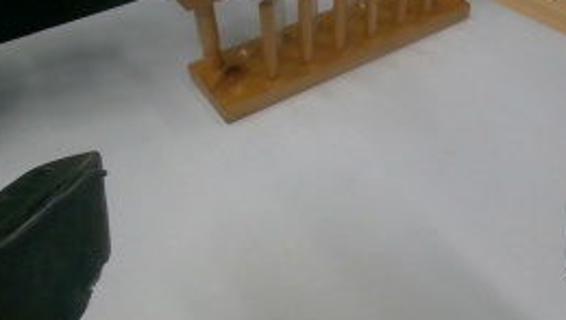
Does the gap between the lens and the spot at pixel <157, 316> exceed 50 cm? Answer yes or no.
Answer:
no
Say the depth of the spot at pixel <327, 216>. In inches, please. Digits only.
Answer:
10.9
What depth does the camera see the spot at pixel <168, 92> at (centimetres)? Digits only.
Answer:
36.8
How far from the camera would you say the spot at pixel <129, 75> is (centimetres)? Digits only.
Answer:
38.7
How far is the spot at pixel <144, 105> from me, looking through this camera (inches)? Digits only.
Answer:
14.1
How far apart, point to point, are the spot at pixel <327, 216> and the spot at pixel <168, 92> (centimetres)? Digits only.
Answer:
17.0
